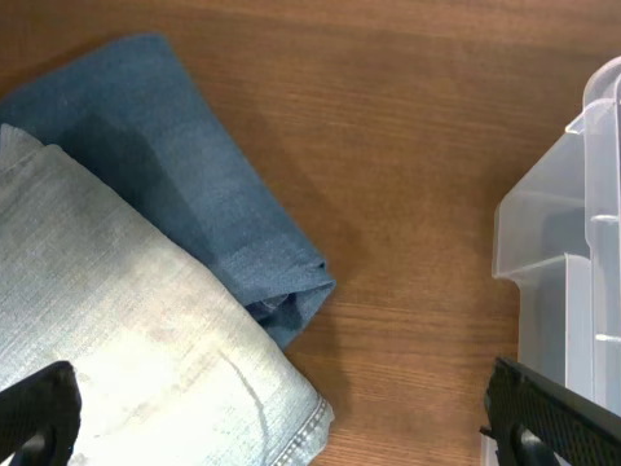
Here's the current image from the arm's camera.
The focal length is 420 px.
(1) Which sits closer to the camera, the spot at pixel 79,399 or the spot at pixel 540,346, in this frame?
Solution: the spot at pixel 79,399
(2) Which sits closer to the camera, the spot at pixel 225,35 or the spot at pixel 105,214, in this frame?
Solution: the spot at pixel 105,214
(3) Which sits closer to the camera, the spot at pixel 74,317 or the spot at pixel 331,88, in this frame?
Solution: the spot at pixel 74,317
(4) From where this photo was taken, how far away is the spot at pixel 404,183?
Solution: 0.333m
(5) How far is it from the spot at pixel 540,346 over to the spot at pixel 105,214?
Solution: 0.274m
(6) Give the 3D distance separating the spot at pixel 404,183 and the spot at pixel 331,88.
Solution: 0.102m
